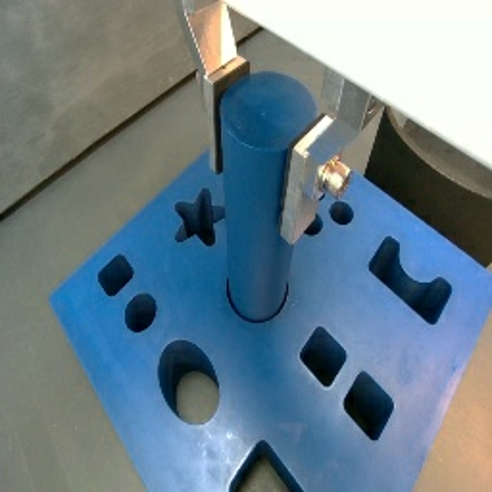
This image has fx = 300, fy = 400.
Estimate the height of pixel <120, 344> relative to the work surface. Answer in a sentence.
It's 4.8 cm up.
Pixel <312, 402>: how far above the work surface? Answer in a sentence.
It's 4.8 cm up.
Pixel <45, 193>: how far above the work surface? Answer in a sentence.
Its height is 0.0 cm.
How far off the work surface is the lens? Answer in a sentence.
It's 23.3 cm up.
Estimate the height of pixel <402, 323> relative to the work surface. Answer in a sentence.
Its height is 4.8 cm.
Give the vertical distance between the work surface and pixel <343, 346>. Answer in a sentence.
It's 4.8 cm up.
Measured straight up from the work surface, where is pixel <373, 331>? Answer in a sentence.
It's 4.8 cm up.
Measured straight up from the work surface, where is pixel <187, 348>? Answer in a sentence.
It's 3.6 cm up.
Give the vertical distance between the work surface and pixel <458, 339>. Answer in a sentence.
It's 4.8 cm up.
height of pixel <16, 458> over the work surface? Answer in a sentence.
Its height is 0.0 cm.
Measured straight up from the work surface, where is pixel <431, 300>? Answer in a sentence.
Its height is 3.0 cm.
